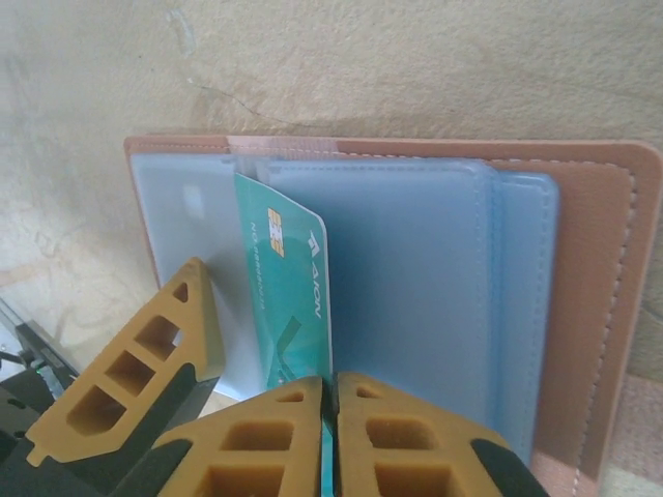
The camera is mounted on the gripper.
Moving the teal credit card seen at (290,300) so it sits at the card holder seen at (580,259): farther from the camera, or closer to the camera?
Answer:
Closer.
which way from the gripper is the card holder seen at (580,259) in the image, left or right?
Answer:
Right.
Which way do you shift the gripper sideways to narrow the gap between it and the teal credit card seen at (290,300)?
Answer:
Left.
Should the gripper move up or down in the image if it needs to get closer to the card holder seen at (580,259)?
Answer:
Up.
